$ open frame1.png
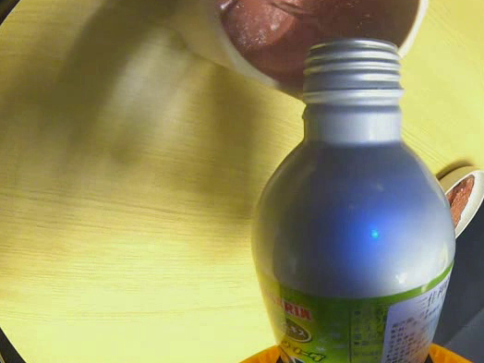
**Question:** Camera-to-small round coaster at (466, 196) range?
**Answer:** 0.411 meters.

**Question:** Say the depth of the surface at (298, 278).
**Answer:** 0.071 meters.

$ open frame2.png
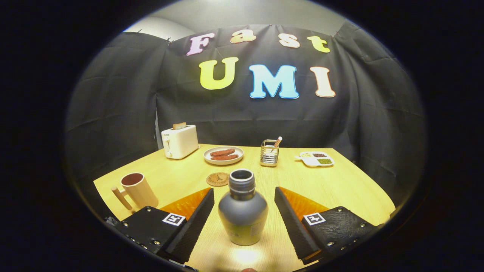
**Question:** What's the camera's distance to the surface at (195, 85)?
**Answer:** 0.845 meters.

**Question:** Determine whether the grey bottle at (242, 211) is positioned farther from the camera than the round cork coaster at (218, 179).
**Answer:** No.

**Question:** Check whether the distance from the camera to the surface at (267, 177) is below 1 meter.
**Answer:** Yes.

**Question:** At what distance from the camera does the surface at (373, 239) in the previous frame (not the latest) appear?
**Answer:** 0.062 meters.

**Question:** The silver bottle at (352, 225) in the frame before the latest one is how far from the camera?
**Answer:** 0.064 meters.

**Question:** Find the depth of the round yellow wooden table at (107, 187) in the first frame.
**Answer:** 0.217 meters.

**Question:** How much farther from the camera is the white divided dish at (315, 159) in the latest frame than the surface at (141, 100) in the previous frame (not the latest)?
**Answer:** 0.282 meters.

